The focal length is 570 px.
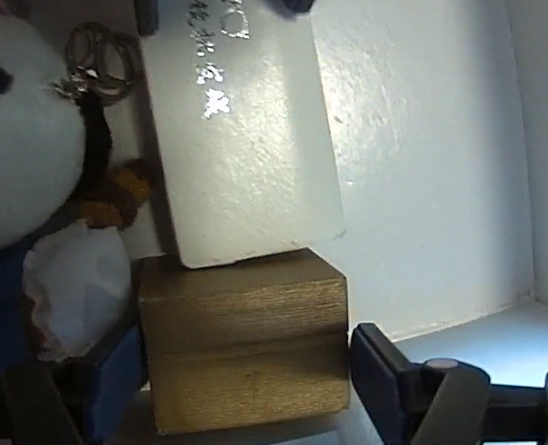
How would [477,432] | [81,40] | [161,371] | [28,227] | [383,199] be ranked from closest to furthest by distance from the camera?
[477,432] → [161,371] → [28,227] → [81,40] → [383,199]

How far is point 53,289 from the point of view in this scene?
0.513 ft

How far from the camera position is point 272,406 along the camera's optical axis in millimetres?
132

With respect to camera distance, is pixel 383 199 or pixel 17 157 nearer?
pixel 17 157

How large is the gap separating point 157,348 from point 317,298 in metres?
0.038

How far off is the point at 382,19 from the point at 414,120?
42 millimetres

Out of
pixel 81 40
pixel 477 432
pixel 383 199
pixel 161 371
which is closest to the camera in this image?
pixel 477 432

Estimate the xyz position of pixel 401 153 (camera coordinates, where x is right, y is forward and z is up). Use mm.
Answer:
(50, 222, 27)

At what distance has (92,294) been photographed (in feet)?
0.520

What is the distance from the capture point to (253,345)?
131 millimetres

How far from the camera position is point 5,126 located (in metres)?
0.137

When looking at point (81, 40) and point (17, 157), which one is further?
point (81, 40)

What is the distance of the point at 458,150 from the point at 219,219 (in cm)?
11.0

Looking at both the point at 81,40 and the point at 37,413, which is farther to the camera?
the point at 81,40

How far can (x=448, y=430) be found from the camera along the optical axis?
0.075 m

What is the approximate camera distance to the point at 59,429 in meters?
0.072

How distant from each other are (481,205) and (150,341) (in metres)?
0.157

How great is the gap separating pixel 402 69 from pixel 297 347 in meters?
0.130

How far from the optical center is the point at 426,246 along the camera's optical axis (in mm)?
228

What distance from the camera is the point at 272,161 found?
0.557ft

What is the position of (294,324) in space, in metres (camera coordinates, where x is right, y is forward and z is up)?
(0.005, 0.132, -0.023)

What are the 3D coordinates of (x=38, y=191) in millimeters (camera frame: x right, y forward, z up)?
(-65, 151, 8)
